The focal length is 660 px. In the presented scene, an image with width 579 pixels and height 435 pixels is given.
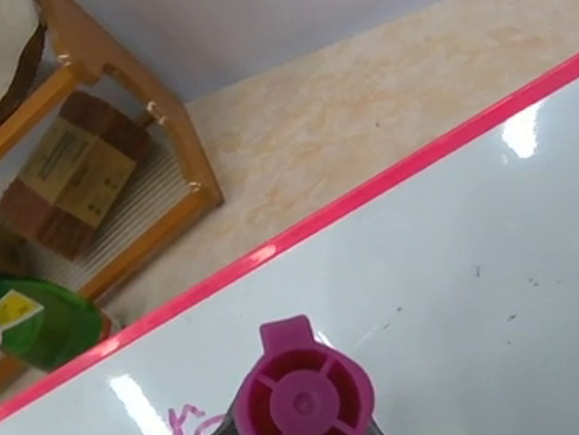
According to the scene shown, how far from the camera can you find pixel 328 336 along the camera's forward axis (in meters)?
0.21

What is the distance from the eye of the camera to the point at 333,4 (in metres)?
0.62

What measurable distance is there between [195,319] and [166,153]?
0.46 m

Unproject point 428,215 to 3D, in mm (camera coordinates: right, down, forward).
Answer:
(42, 0, 197)

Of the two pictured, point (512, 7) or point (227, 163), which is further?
point (227, 163)

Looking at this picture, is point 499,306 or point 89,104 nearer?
point 499,306

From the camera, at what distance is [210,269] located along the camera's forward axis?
1.827ft

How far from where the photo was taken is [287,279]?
0.21 metres

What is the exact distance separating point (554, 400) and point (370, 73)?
1.396 feet

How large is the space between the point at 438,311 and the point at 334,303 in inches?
1.29

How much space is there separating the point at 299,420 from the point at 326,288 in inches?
4.89

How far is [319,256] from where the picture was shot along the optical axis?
8.20 inches

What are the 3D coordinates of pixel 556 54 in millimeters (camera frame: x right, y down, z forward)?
(187, -113, 465)

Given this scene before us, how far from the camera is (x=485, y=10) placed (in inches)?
20.86

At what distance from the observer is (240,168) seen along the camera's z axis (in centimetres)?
60.7

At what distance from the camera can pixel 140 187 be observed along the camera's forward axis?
66.2cm

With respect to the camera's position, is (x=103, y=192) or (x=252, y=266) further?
(x=103, y=192)
